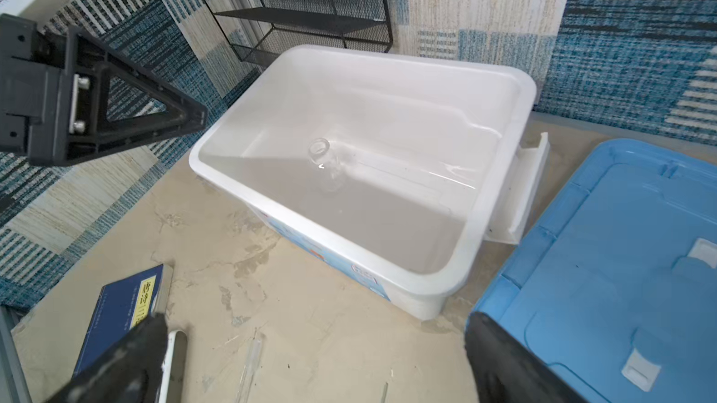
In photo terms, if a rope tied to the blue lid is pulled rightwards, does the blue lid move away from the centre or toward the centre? away from the centre
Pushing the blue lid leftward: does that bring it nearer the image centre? yes
